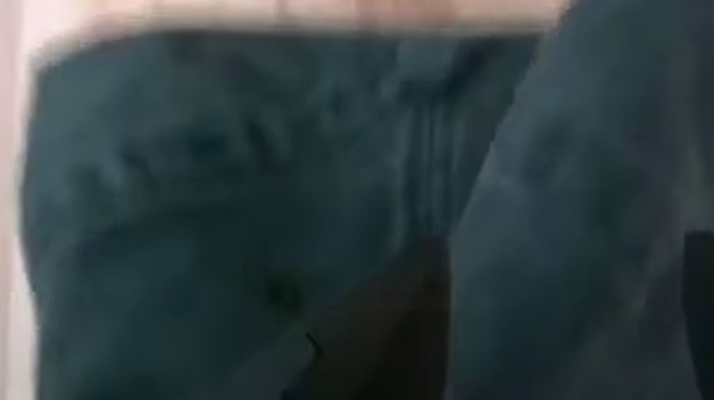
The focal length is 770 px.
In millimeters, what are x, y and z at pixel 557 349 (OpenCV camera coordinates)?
(33, 25, 125)

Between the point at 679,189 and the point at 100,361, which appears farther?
the point at 100,361

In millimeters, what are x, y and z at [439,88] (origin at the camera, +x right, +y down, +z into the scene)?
(20, -26, 178)

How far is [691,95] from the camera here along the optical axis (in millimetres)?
134

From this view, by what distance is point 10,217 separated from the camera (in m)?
0.25

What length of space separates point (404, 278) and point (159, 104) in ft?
0.35

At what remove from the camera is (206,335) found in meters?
0.17

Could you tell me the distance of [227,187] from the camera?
0.586ft

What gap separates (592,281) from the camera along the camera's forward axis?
0.414 feet

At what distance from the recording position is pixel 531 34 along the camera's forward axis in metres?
0.18

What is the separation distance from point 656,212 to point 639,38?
0.03 metres

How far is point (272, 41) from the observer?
0.636ft

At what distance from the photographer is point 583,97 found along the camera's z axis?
0.422ft

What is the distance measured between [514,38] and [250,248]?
7.7 centimetres

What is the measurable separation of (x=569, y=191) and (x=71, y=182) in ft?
0.35

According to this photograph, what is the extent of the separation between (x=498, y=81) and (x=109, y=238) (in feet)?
0.30

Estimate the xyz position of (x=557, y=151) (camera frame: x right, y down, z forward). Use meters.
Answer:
(0.034, -0.008, 0.127)

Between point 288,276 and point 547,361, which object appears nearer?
point 547,361

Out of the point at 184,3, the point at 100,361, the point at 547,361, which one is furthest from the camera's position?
the point at 184,3

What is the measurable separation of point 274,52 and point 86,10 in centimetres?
8.6

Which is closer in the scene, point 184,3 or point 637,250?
point 637,250

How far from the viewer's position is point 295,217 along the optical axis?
18.0cm

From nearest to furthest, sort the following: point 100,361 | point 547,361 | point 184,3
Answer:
point 547,361
point 100,361
point 184,3
